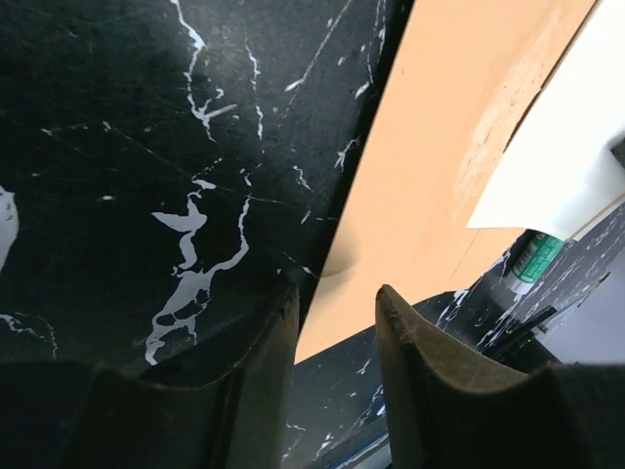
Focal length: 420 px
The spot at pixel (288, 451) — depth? Close to 281 mm.
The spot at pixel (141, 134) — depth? Close to 85 mm.
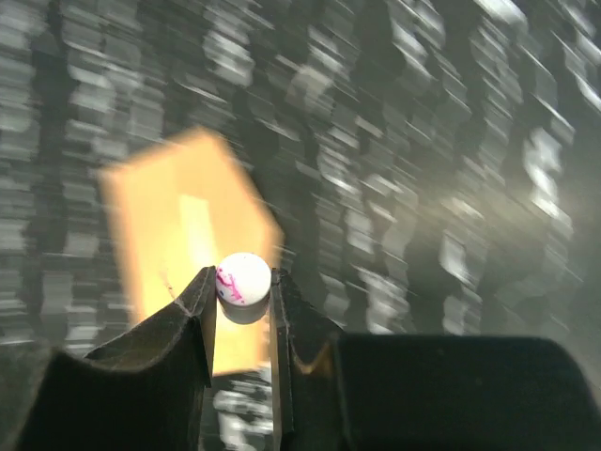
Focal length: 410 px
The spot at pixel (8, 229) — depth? Close to 446 mm.
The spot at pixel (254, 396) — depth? Close to 348 mm.
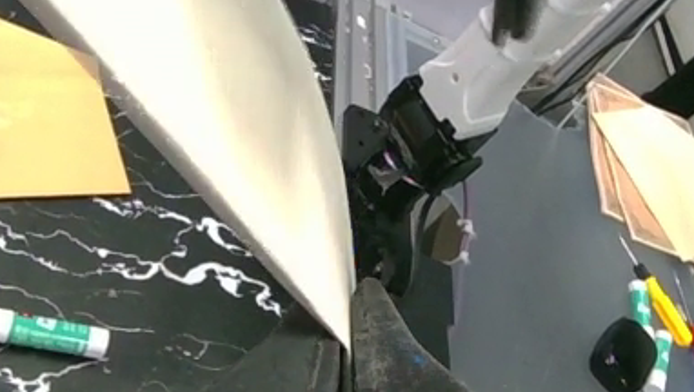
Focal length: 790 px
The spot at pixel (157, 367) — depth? Close to 532 mm.
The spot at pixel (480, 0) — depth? Close to 916 mm.
